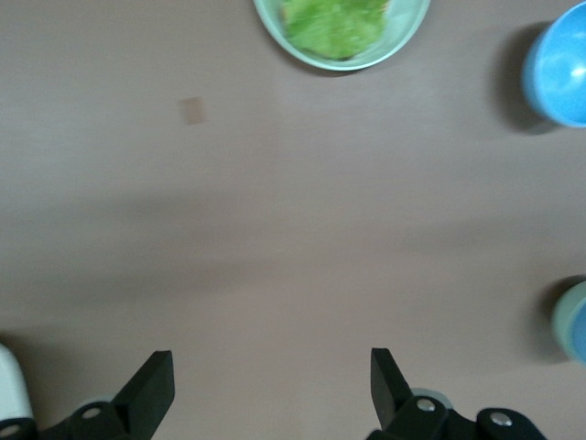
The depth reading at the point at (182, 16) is 400 mm.
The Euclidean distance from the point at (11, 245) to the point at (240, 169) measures 300 mm.
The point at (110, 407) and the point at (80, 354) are 452 mm apart.
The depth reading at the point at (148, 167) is 431 mm.
